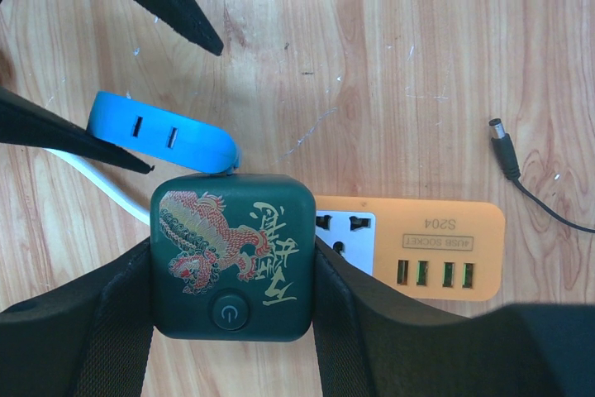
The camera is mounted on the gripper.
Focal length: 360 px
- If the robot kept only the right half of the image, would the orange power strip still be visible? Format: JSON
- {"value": "yes"}
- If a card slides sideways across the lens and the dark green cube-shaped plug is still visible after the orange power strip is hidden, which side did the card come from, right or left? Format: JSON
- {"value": "right"}
